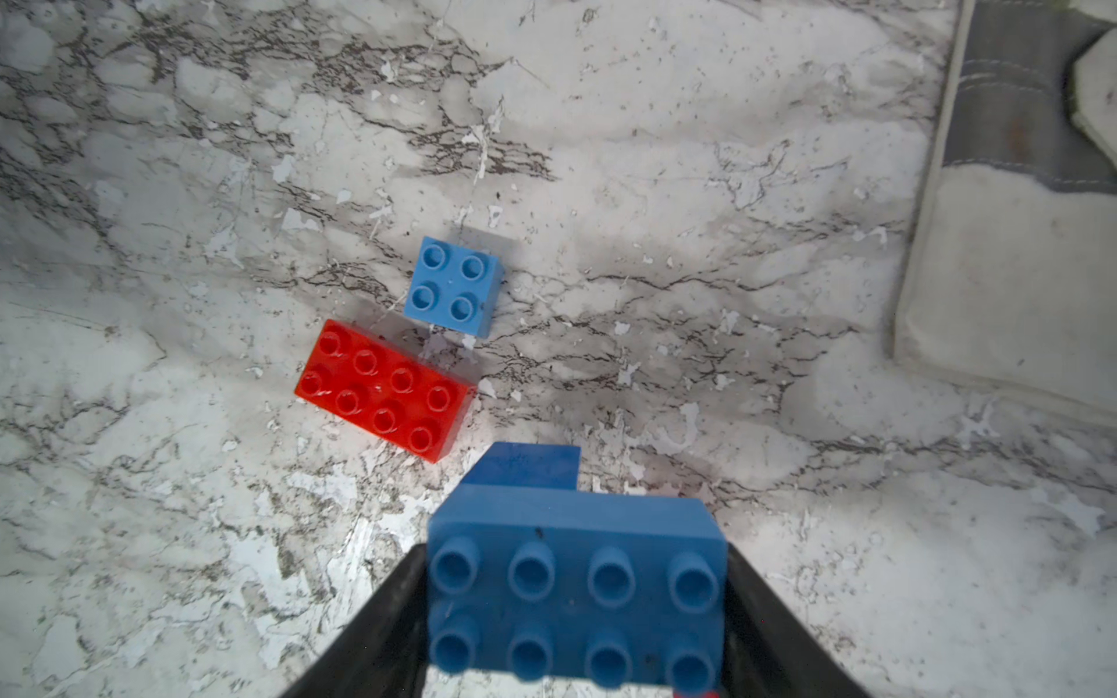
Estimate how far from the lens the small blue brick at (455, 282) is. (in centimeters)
approximately 16.0 cm

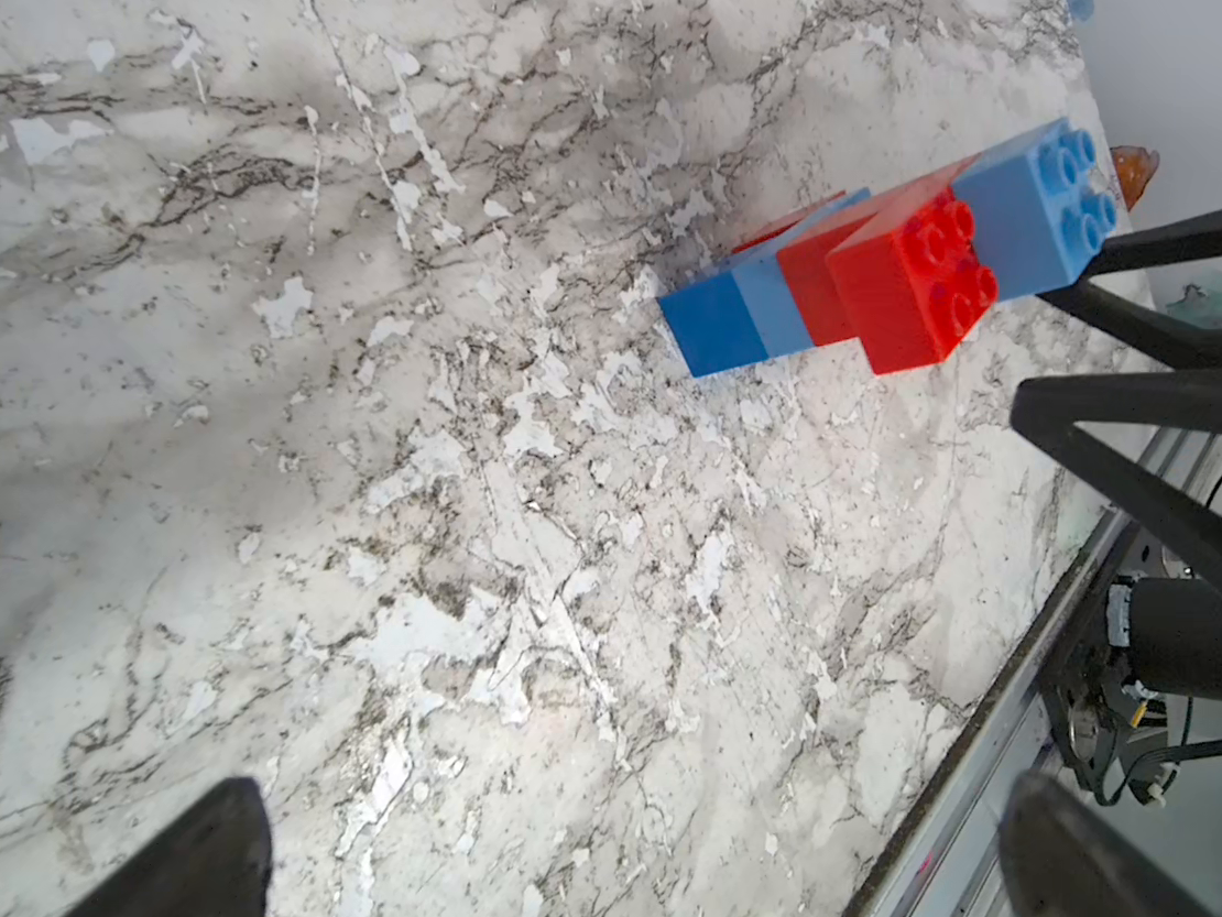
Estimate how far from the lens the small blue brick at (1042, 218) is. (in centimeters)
approximately 16.4 cm

